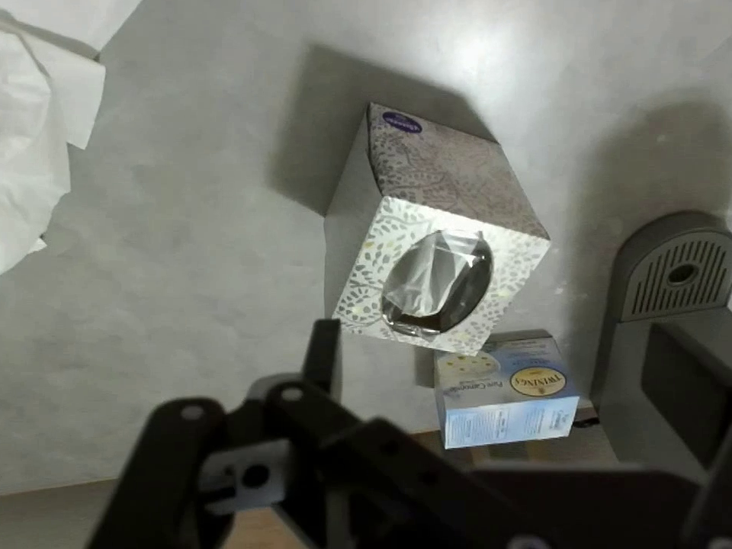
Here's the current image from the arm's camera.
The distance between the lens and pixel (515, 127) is 43 centimetres.
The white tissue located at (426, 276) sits 35 centimetres from the camera.
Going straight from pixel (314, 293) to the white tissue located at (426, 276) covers 20 centimetres.
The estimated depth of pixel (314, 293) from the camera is 54 centimetres.
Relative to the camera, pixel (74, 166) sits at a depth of 44 centimetres.
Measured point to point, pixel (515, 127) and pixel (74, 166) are 34 centimetres apart.
